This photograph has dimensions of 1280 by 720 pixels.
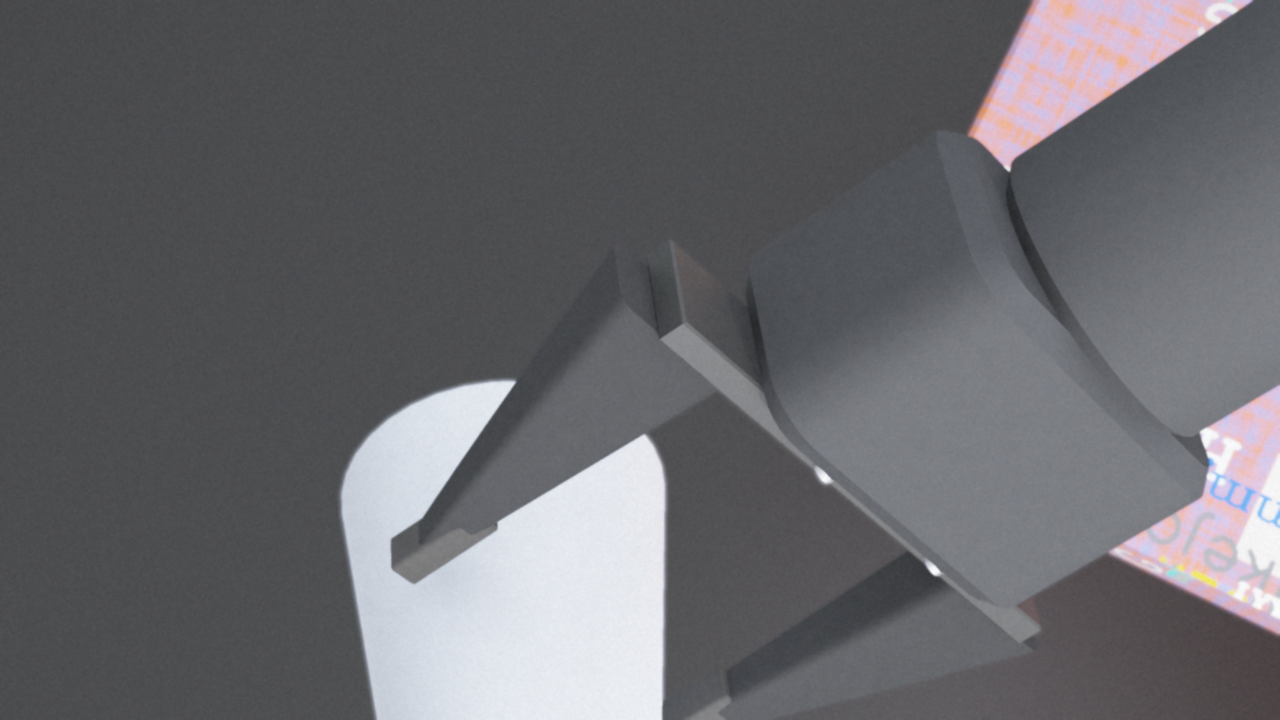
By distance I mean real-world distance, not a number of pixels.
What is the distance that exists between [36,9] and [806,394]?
1.506m

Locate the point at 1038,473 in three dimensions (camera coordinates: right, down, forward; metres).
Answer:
(0.069, 0.020, 0.425)

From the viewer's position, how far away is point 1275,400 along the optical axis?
79.8 cm

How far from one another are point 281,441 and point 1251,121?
1406 millimetres

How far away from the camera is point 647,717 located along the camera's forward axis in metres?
0.459

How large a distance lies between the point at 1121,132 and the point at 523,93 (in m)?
1.409

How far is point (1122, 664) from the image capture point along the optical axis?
170.8 cm

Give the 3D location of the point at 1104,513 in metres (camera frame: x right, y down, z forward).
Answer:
(0.082, 0.027, 0.434)

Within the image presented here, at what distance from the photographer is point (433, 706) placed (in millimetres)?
450

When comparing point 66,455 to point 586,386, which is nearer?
point 586,386

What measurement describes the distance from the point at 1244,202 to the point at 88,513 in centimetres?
144.2

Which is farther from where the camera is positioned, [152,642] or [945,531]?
[152,642]

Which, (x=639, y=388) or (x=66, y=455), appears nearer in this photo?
(x=639, y=388)

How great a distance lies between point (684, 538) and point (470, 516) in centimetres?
128.9

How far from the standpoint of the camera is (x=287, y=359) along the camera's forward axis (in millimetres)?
1761

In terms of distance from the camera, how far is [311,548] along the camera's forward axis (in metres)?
1.734

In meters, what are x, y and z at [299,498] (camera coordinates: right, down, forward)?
(-0.242, 0.099, 1.741)

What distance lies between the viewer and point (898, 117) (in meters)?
1.789

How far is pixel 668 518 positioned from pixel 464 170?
29.6 centimetres

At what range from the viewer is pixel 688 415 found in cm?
174.8

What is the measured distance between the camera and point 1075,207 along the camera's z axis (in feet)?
1.333
